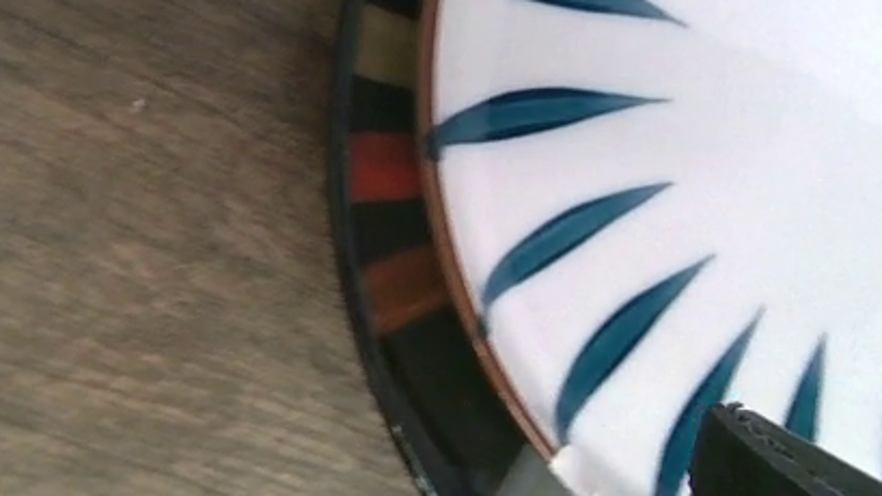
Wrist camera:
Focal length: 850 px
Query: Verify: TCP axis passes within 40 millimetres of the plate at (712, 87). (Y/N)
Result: N
